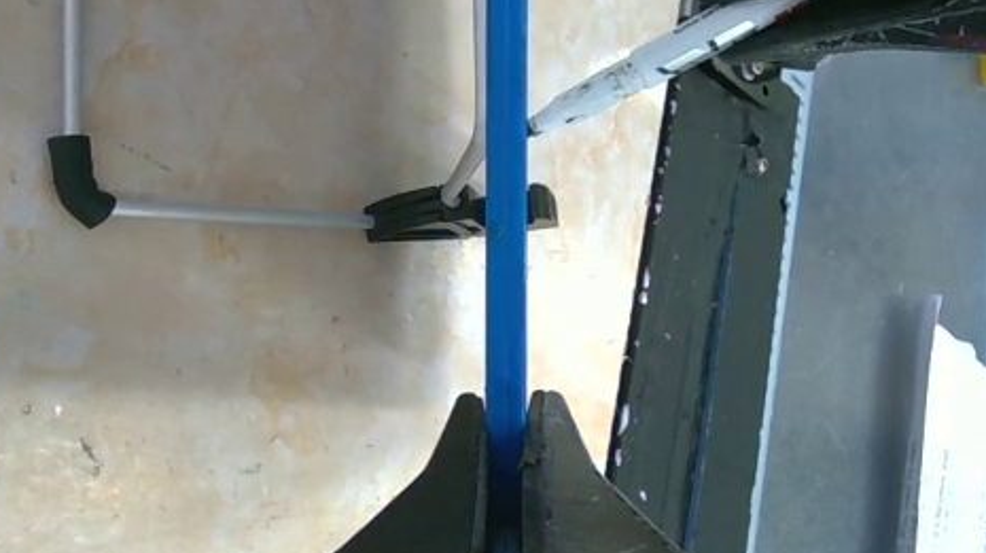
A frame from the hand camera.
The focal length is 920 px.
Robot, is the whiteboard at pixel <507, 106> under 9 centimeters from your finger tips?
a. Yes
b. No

a. Yes

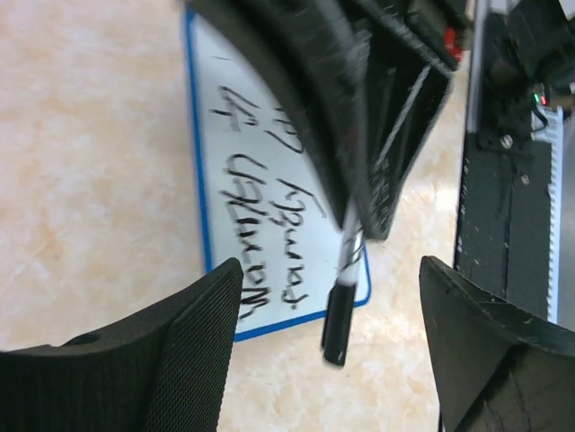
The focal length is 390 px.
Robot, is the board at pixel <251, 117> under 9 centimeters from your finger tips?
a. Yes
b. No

b. No

